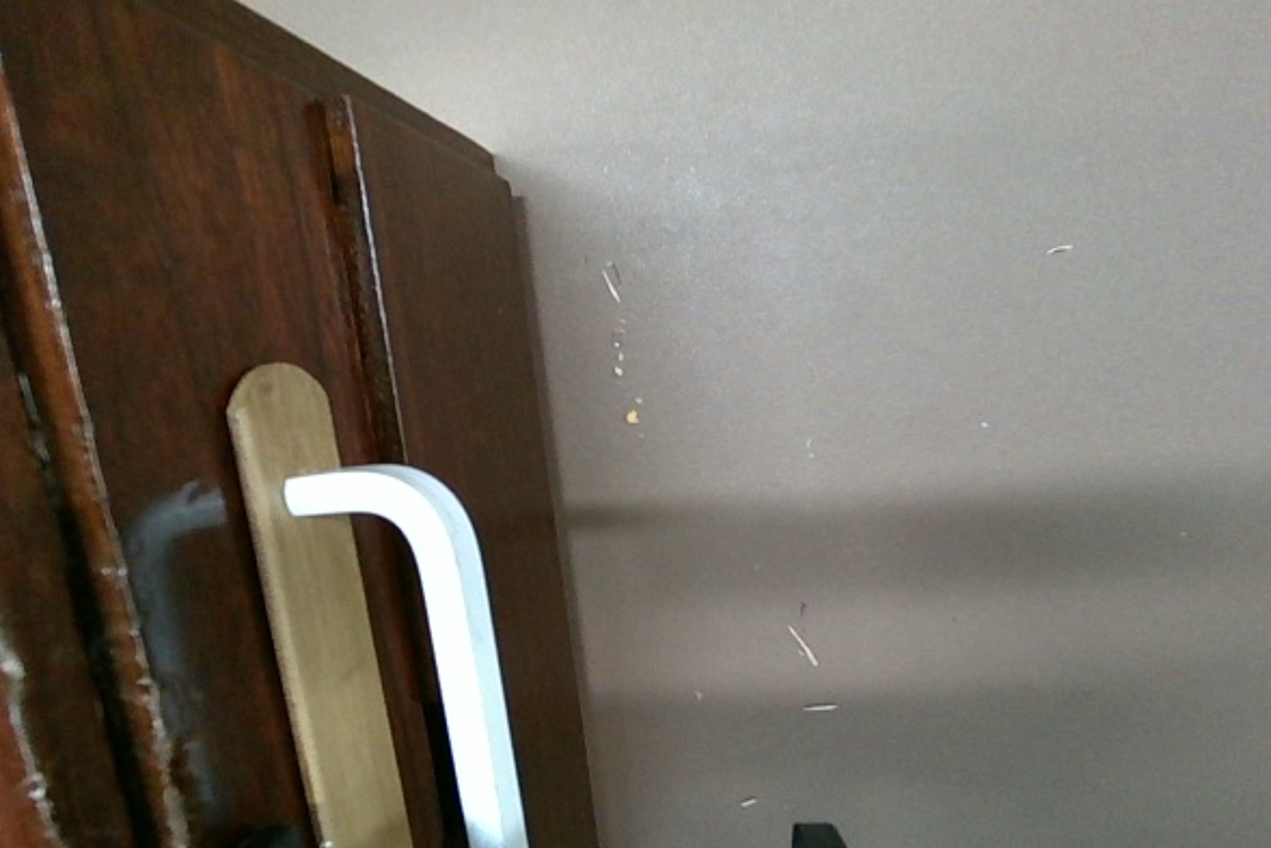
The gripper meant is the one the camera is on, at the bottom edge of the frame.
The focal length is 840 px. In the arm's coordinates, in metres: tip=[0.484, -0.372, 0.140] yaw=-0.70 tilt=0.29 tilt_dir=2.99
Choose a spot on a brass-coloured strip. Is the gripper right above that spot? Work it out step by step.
Brass-coloured strip: at (346, 734)
Going straight down, the gripper lands at: (673, 602)
Error right in the picture ≈ -0.038 m
Error up in the picture ≈ 0.023 m (as if seen from straight overhead; perspective puts the point's pixel below the landing spot)
Picture right, in the arm's axes = (cos(yaw), sin(yaw)) = (cos(-0.70), sin(-0.70)) = (0.765, -0.644)
Picture up, in the arm's axes = (-sin(yaw), cos(yaw)) = (0.644, 0.765)
Move = error right × picture right + error up × picture up = -0.038 × (0.765, -0.644) + 0.023 × (0.644, 0.765) = (-0.014, 0.042) m
New position = tip + move = (0.484, -0.372) + (-0.014, 0.042) = (0.470, -0.330) m
Length of the move = √((-0.014)² + 0.042²) = 0.044 m
Lined up (within 0.02 m)? 0.044 ≥ 0.02, so no
